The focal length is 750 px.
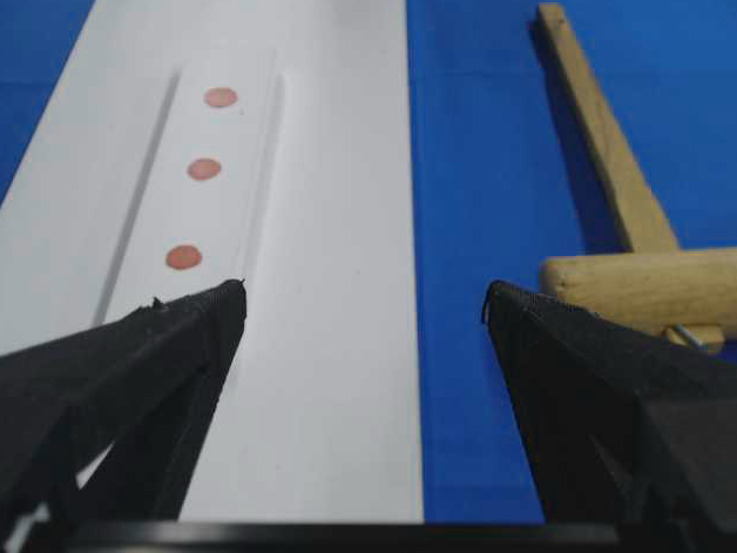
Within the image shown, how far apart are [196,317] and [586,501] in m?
0.074

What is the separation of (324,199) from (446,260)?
0.076 meters

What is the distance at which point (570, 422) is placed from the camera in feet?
0.433

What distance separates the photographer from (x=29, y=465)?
0.089 meters

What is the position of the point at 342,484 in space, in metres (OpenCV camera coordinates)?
(-0.011, 0.083, 0.298)

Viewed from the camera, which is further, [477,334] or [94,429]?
[477,334]

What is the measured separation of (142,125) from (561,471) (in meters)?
0.379

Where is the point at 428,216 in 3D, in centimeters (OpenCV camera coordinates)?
(3.2, -3.2, 39.8)

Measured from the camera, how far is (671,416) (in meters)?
0.090

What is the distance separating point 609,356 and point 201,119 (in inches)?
13.70

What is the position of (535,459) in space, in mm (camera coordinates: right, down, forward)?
(30, 33, 134)

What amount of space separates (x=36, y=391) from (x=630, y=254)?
29.8 cm

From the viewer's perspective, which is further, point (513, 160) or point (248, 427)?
point (513, 160)

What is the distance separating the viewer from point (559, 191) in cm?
41.1

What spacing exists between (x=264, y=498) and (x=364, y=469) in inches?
1.62

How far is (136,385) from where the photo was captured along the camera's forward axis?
0.109 m

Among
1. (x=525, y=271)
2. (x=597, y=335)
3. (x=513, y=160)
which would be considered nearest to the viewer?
(x=597, y=335)

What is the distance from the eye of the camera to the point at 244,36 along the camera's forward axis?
1.656 ft

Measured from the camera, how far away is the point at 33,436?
0.293ft

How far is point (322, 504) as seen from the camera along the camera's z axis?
0.960ft

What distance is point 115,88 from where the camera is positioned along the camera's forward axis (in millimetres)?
467

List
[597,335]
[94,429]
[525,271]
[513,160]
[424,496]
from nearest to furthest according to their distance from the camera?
[94,429], [597,335], [424,496], [525,271], [513,160]
